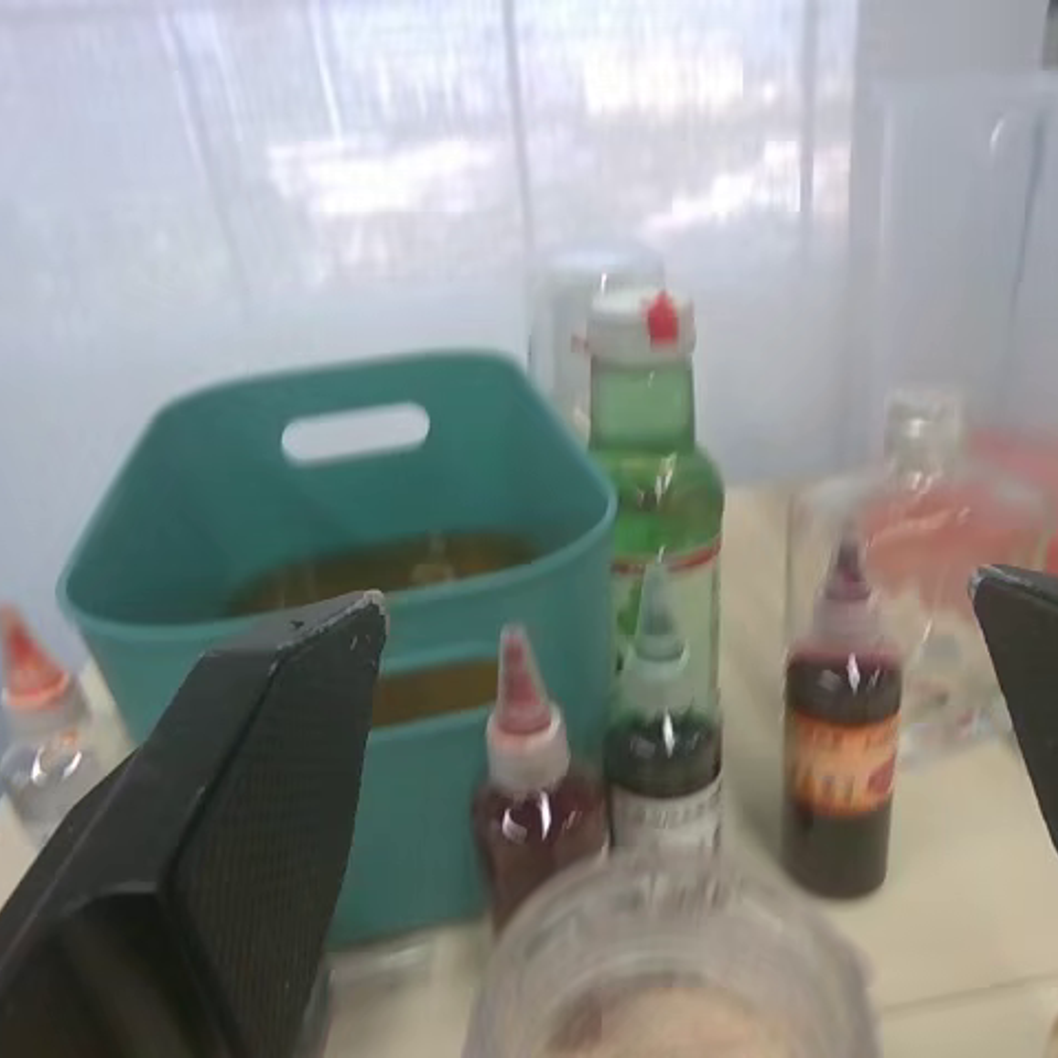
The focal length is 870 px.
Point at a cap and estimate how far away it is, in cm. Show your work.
Position in the image: (638, 325)
Edge pixels: (587, 326), (693, 326)
Size in pixels = 693 - 587 = 106 px
Real size ≈ 3.8 cm
Depth = focal length · real size / size in pixels = 870 · 3.8 / 106 = 31.2 cm
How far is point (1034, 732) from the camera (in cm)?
9.0
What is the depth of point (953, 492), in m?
0.34
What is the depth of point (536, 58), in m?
0.64
